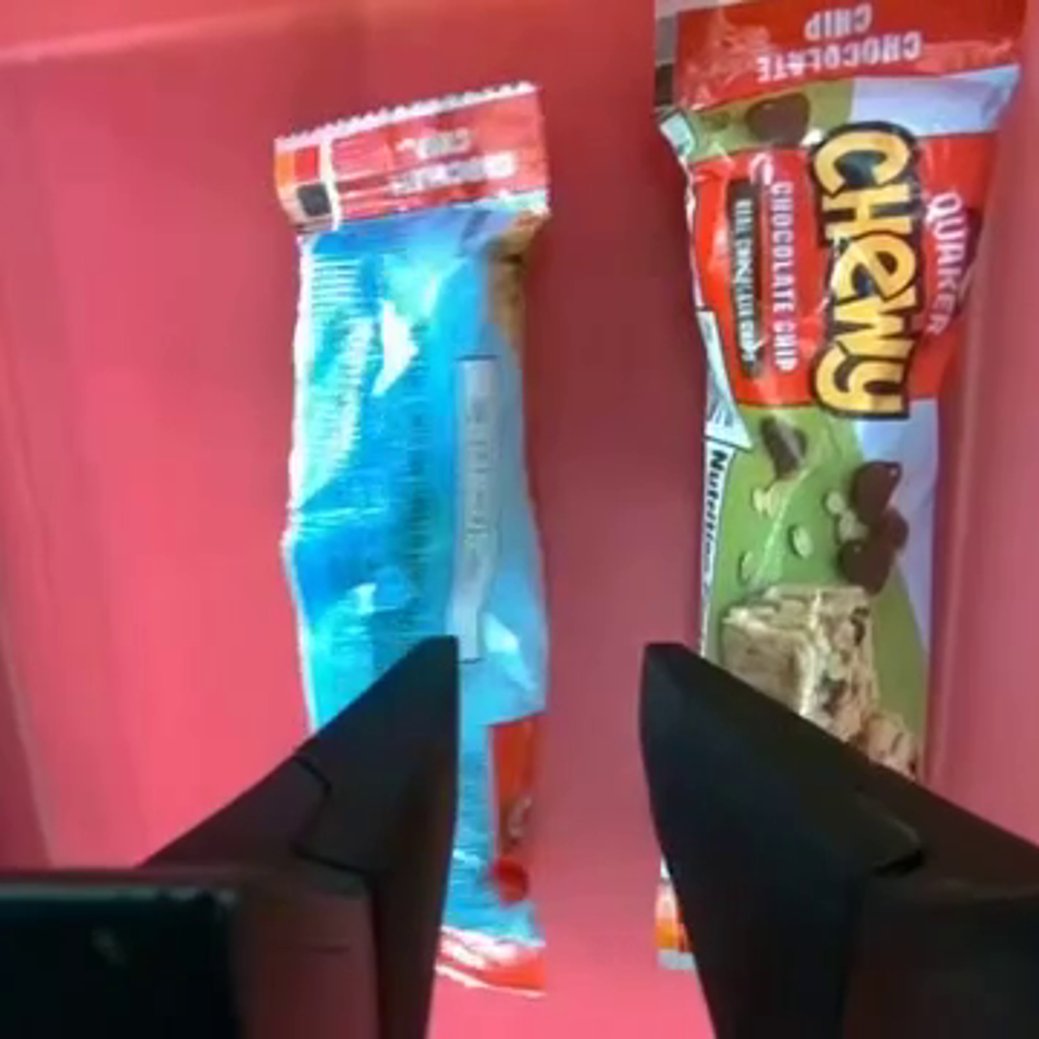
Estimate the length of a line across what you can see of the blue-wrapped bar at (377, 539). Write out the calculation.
True size: about 3.3 cm
Edges: (287, 539), (538, 539)
Size in the image = 538 - 287 = 251 px
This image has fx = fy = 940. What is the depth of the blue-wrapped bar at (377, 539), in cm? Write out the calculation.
Distance = focal length * true size / size in the image = 940 * 3.3 / 251 = 12.4 cm
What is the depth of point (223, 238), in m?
0.15
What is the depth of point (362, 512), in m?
0.12
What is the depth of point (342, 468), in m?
0.12
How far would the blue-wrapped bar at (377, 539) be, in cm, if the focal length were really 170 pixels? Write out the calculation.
Distance = focal length * true size / size in the image = 170 * 3.3 / 251 = 2.2 cm
